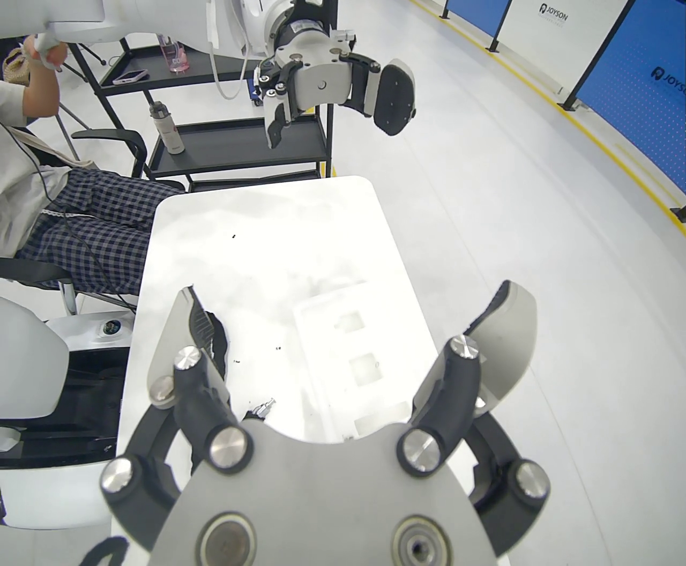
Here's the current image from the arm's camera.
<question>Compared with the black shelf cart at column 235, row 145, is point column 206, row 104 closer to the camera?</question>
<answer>no</answer>
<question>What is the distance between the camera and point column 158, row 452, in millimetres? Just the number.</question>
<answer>69</answer>
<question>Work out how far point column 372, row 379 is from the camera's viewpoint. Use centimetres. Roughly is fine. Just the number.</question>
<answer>45</answer>
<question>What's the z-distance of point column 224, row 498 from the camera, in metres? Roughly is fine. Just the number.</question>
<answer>0.05</answer>
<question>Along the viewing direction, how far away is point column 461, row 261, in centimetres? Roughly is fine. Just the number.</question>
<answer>134</answer>
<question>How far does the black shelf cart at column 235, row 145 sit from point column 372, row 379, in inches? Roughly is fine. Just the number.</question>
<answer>46</answer>
